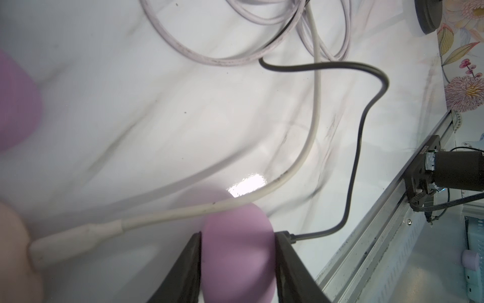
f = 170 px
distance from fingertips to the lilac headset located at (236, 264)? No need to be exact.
about 2 centimetres

